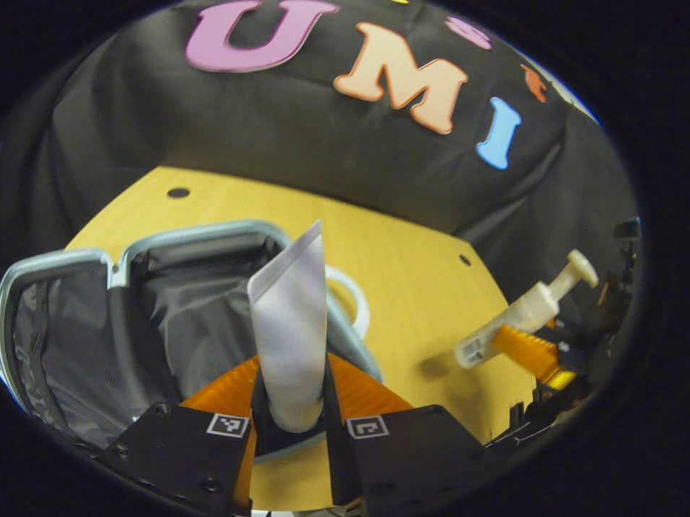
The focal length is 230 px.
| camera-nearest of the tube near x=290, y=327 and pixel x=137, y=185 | tube near x=290, y=327 |
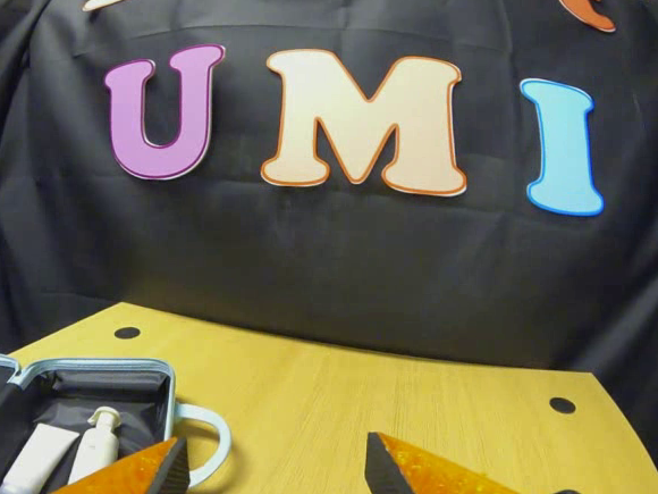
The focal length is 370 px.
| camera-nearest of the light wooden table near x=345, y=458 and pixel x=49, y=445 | pixel x=49, y=445 |
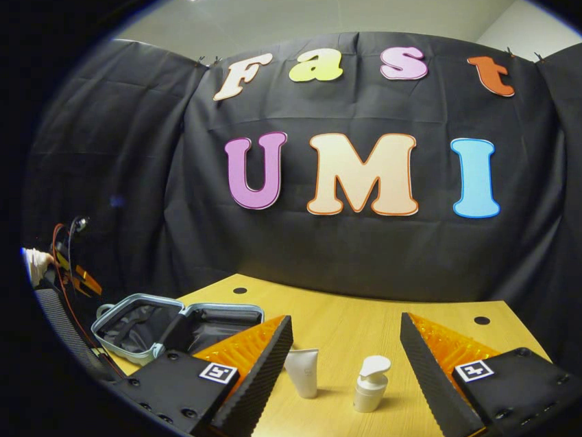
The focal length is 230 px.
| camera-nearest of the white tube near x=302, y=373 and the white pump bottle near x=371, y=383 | white pump bottle |
